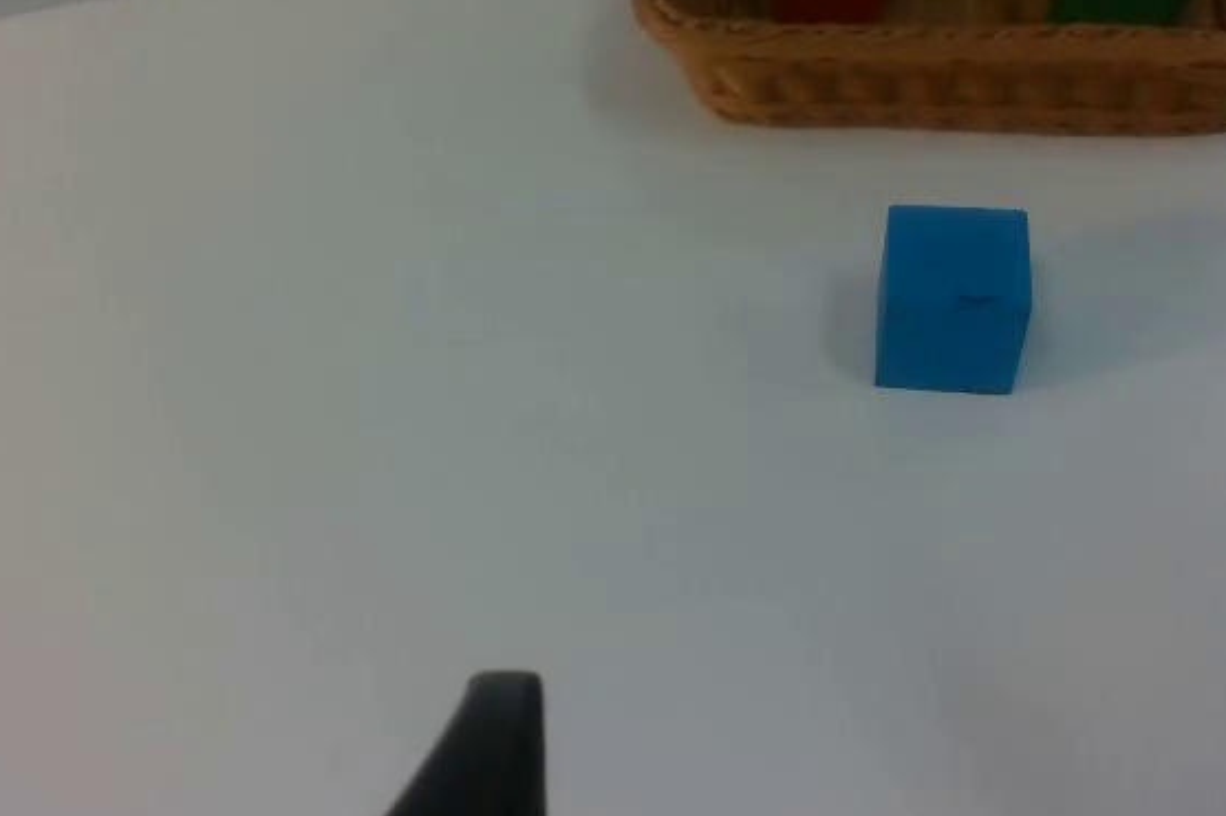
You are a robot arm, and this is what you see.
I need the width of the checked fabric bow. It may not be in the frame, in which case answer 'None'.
None
Find the basket and give the pixel. It may not be in the frame, in which case answer 'None'.
<925, 73>
